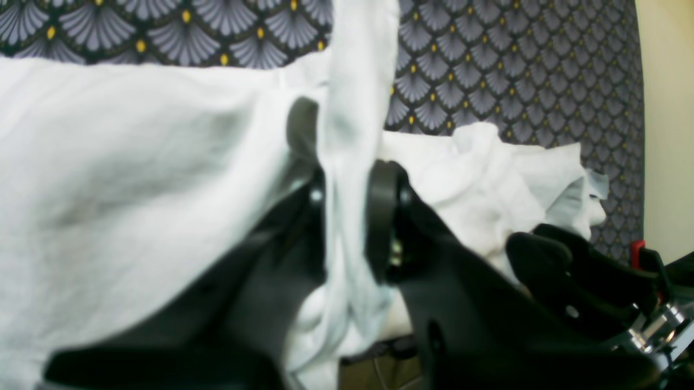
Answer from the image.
**Question:** Guess how far the spot at pixel column 255, row 271 is from the lens. Measure in millimeters. A rough figure will do.
**Answer:** 66

**Question:** How far is the spot at pixel column 503, row 80 from me, looking through this camera, in millimeters? A rough figure will do.
**Answer:** 264

**Question:** Along the viewing direction, how far away is the spot at pixel column 79, row 44, in millimeters? A rough figure will do.
**Answer:** 140

**Question:** I'd like the distance from the camera to the spot at pixel column 60, row 51. Measure in millimeters. A rough figure will do.
**Answer:** 137

